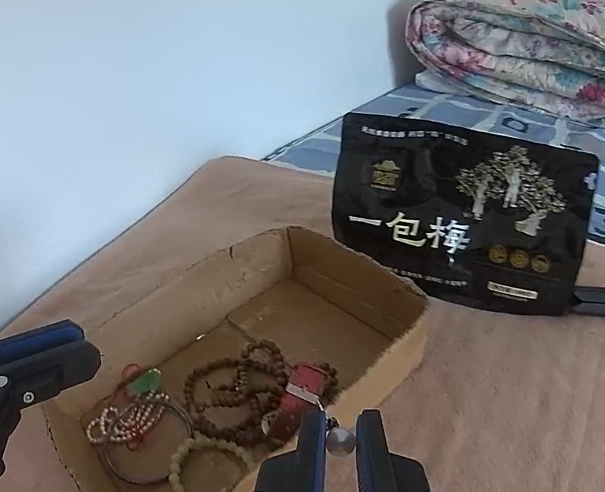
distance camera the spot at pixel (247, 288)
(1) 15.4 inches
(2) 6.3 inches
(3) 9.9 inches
(1) 15.4 inches
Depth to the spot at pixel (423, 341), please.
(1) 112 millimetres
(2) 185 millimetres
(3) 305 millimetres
(3) 305 millimetres
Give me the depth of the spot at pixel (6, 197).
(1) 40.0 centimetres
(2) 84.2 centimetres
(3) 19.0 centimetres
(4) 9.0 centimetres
(1) 40.0 centimetres
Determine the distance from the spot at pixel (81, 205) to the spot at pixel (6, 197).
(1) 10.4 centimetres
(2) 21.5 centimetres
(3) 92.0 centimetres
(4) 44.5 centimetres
(1) 10.4 centimetres
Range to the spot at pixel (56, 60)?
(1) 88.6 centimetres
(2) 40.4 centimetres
(2) 40.4 centimetres
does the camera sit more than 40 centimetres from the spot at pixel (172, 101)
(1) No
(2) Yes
(2) Yes
